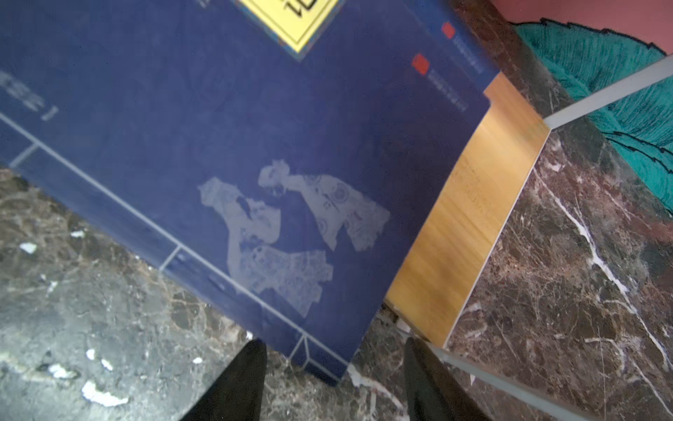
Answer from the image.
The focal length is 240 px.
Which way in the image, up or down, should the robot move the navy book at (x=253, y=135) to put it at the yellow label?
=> Up
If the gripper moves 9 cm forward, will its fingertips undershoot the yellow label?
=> No
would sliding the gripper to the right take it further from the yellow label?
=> Yes
